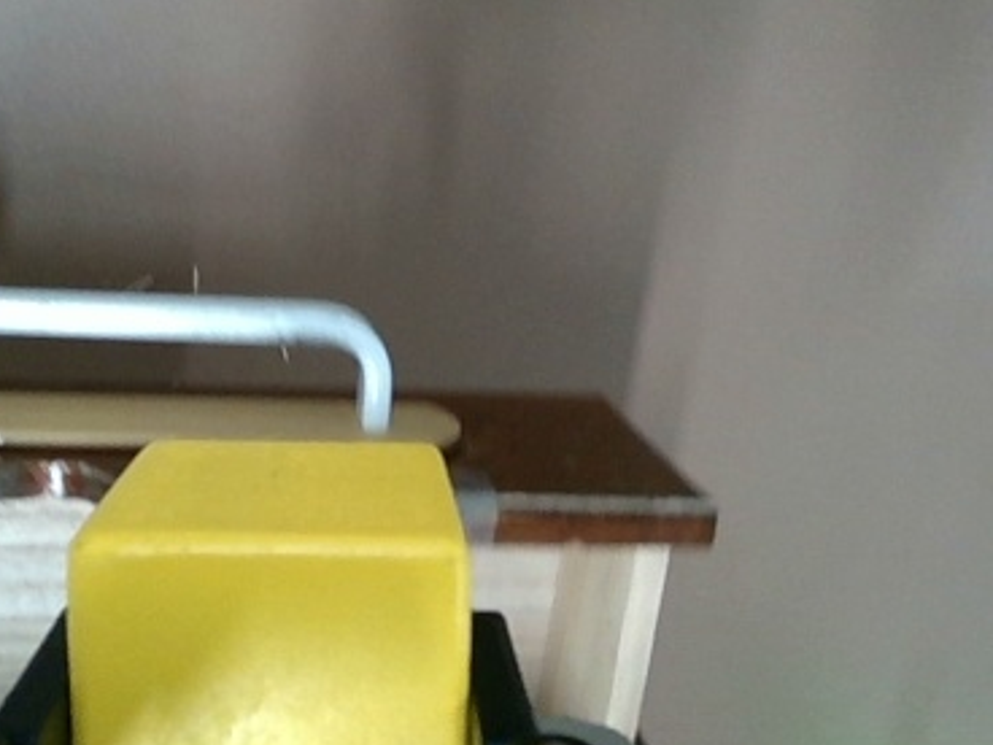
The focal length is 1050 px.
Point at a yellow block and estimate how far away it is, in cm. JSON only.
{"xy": [271, 676], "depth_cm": 13.5}
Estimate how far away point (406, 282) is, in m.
0.427
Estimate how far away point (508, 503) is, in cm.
26.1
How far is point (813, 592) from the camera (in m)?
0.503
